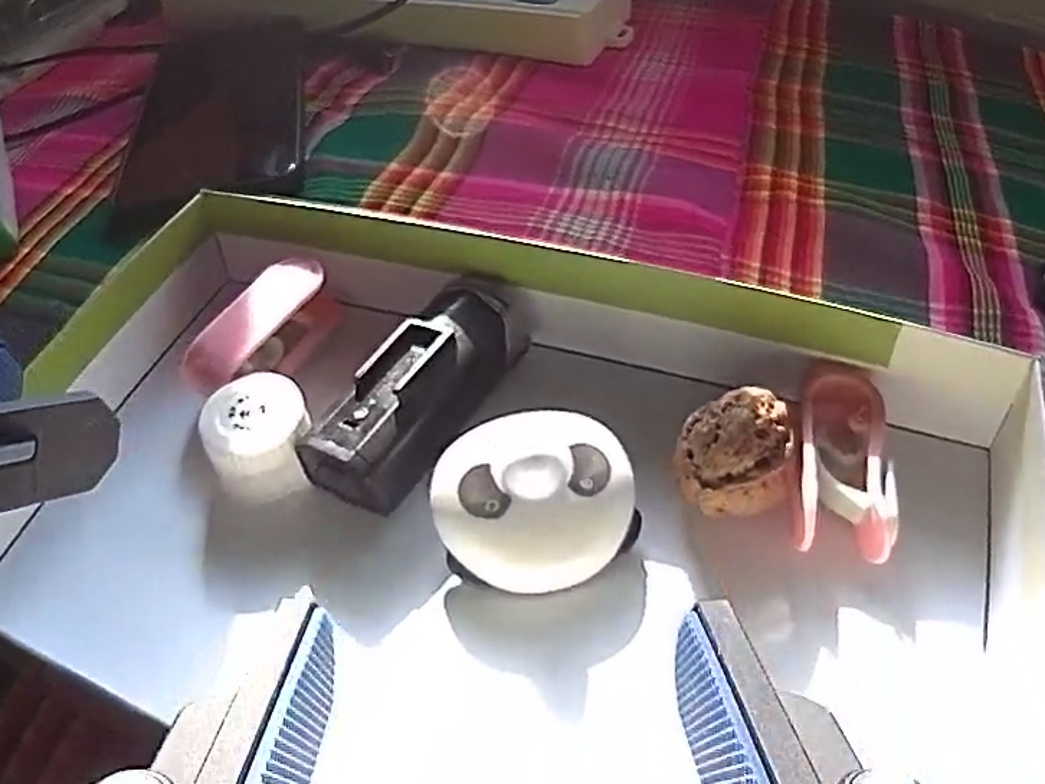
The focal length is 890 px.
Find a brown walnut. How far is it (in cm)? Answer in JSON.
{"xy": [737, 443], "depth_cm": 18.7}
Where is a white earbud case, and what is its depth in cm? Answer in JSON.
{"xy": [536, 501], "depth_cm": 19.0}
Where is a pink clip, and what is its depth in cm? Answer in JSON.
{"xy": [849, 465], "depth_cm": 19.3}
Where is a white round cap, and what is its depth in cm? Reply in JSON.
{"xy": [255, 429], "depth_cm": 20.8}
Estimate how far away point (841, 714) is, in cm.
16.8
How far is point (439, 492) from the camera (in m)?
0.196
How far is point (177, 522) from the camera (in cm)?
21.2
